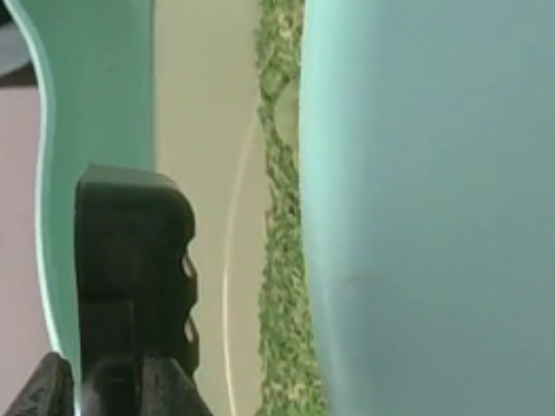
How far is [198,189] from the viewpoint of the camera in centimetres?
45.7

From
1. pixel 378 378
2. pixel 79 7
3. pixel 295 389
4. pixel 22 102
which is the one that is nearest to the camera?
pixel 378 378

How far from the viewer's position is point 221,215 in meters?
0.464

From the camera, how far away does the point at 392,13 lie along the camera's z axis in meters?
0.158

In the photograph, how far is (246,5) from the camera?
0.460m

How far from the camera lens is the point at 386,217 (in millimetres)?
156

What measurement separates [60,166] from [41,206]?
23 millimetres

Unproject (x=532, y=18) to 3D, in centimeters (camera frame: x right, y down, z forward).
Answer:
(4.6, -3.5, 16.5)

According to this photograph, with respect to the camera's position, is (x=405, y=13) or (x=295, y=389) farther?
(x=295, y=389)

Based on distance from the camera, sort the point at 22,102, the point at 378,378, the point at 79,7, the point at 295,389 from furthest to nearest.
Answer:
1. the point at 22,102
2. the point at 295,389
3. the point at 79,7
4. the point at 378,378

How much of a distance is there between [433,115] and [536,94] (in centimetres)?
2.1

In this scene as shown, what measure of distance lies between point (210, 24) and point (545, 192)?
320mm

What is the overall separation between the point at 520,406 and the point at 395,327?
2.8 cm

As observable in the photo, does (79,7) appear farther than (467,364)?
Yes

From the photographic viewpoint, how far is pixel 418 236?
157mm

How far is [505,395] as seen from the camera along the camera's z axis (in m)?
0.159

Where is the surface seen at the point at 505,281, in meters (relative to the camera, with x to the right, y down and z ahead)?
(0.041, 0.014, 0.161)

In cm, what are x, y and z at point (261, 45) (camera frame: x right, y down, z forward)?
(-1.0, -8.8, 46.3)

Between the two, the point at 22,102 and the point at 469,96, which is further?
the point at 22,102

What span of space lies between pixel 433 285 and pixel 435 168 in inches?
0.84

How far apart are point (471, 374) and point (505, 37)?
6.2 centimetres

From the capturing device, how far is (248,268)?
467 mm

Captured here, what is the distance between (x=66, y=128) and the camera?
0.403 m
